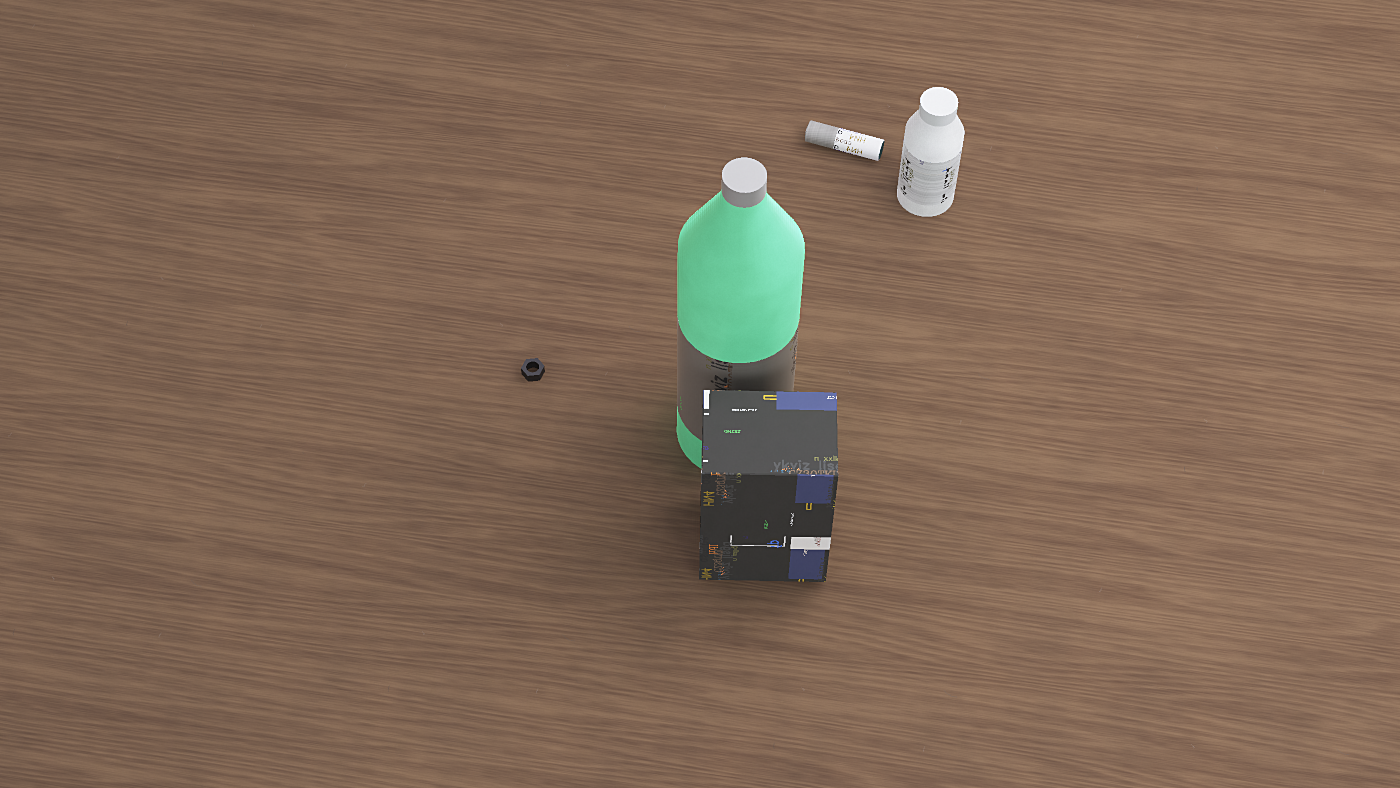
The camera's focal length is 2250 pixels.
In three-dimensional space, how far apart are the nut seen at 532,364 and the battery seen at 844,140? I'd say 0.34 m.
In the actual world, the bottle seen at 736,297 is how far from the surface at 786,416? It comes to 0.10 m.
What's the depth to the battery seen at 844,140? About 1.89 m.
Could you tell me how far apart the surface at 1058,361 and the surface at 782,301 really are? Best guess: 0.33 m.
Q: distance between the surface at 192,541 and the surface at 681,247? It's about 0.45 m.
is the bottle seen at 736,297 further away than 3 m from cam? No
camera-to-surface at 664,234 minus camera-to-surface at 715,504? 0.27 m farther.
